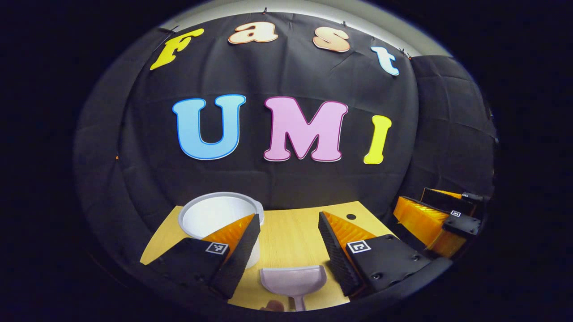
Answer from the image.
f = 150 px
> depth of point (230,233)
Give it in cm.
9.4 centimeters
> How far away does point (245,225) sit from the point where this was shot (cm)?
10.9 centimeters
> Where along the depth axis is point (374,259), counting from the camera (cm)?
4.9 centimeters
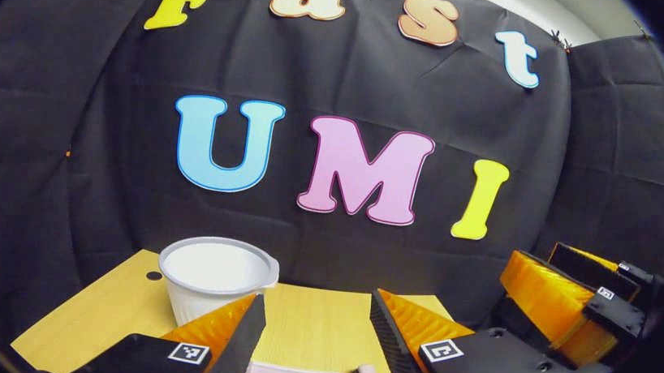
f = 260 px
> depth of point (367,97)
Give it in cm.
55.4 centimeters
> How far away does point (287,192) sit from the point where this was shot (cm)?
60.1 centimeters
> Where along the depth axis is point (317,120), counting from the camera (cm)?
56.7 centimeters
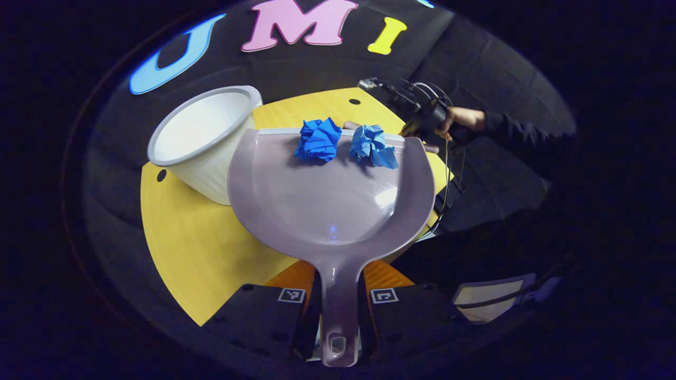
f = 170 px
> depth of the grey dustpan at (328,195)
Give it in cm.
15.5 centimeters
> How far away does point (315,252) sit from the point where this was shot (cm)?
12.3 centimeters
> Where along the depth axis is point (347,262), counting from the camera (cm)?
11.2 centimeters
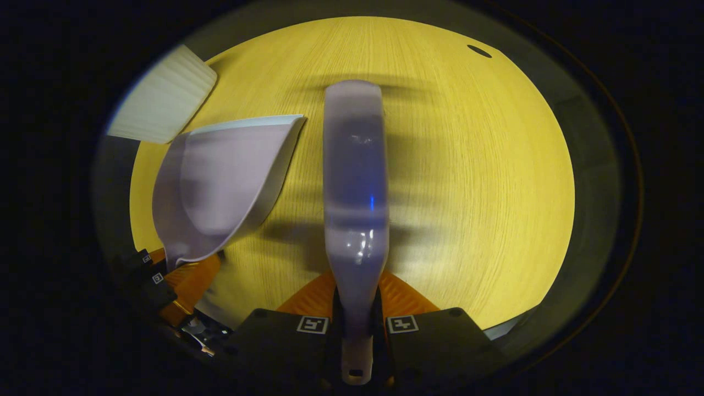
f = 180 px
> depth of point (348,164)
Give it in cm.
8.6 centimeters
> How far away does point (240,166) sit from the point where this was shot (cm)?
14.2 centimeters
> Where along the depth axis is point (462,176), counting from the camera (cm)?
13.4 centimeters
